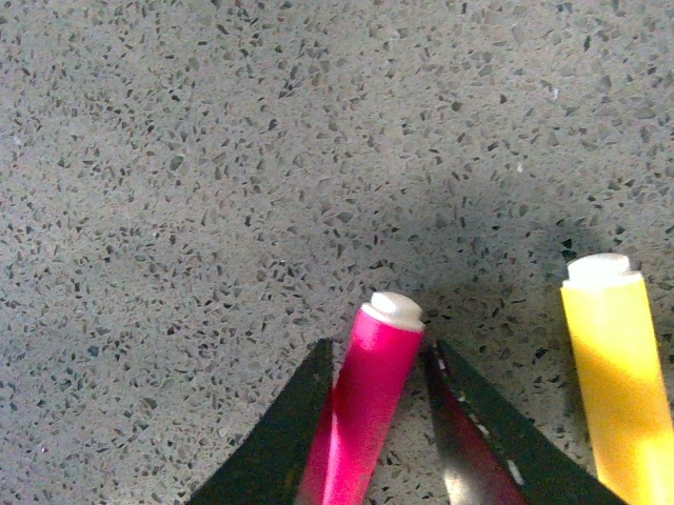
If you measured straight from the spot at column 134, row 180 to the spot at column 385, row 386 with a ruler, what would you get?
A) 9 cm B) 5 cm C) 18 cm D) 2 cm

A)

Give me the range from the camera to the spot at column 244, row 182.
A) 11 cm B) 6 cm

A)

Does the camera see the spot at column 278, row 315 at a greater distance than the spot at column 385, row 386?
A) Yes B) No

A)

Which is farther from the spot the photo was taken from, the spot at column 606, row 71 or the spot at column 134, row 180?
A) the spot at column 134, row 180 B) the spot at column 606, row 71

A)

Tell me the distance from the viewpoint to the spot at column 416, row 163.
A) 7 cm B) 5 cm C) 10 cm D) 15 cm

C)

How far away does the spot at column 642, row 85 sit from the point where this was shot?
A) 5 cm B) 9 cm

B)

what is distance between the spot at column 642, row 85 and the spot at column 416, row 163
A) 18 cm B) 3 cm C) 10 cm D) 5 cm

D)

